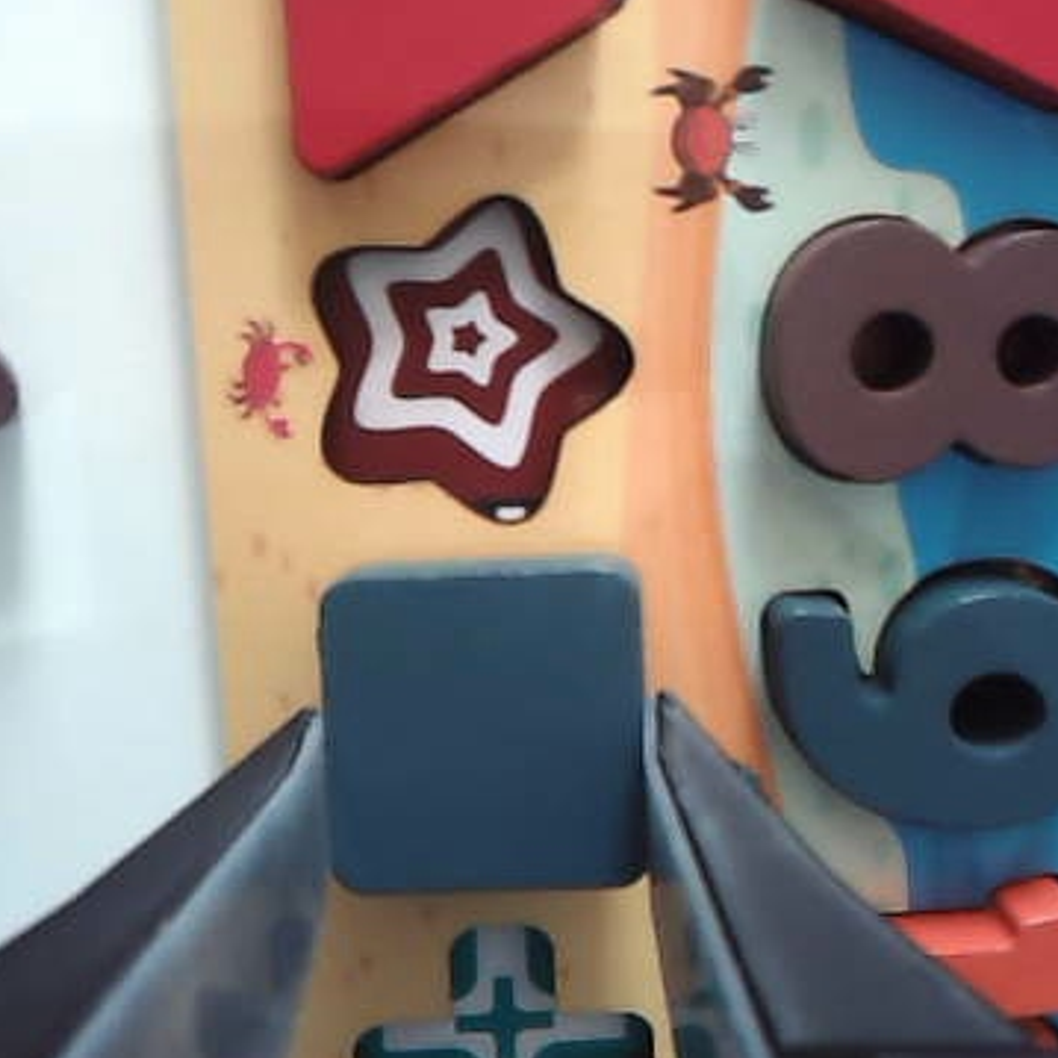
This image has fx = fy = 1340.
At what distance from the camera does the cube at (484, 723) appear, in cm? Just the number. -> 13.4
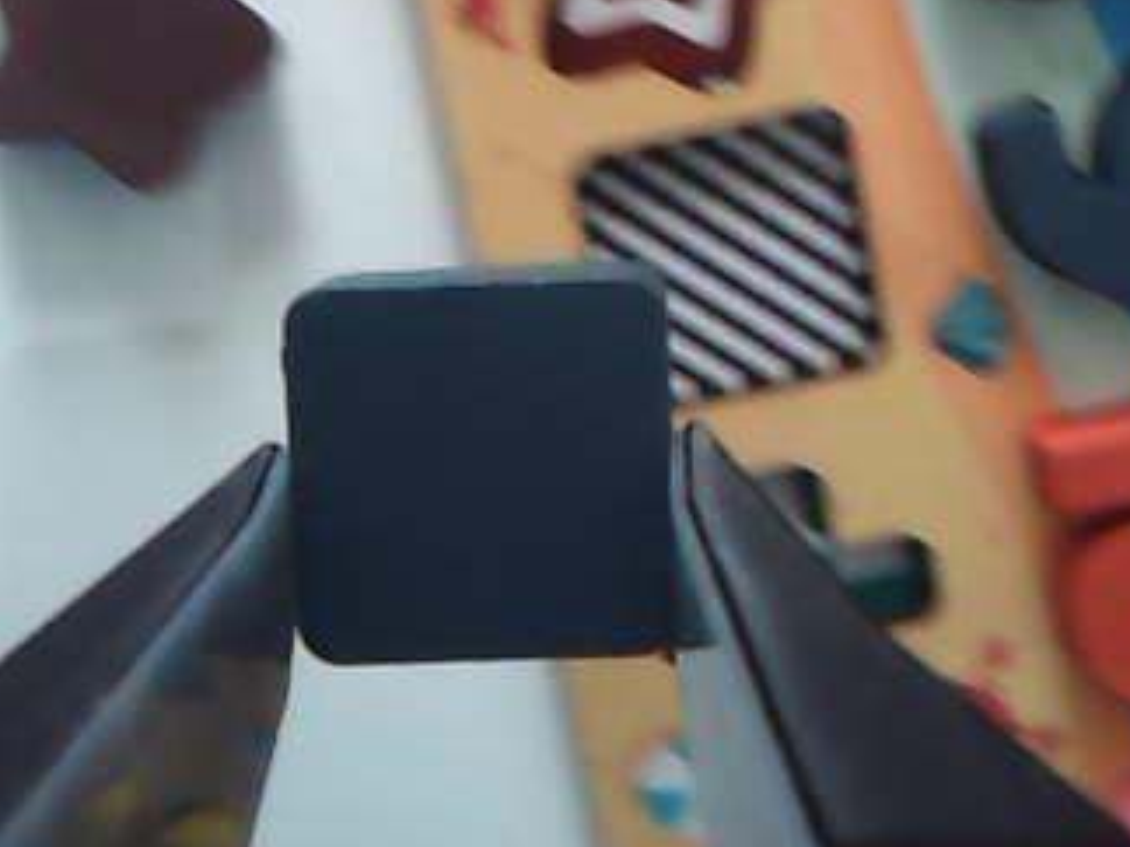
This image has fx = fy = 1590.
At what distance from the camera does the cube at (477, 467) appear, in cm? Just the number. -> 13.4
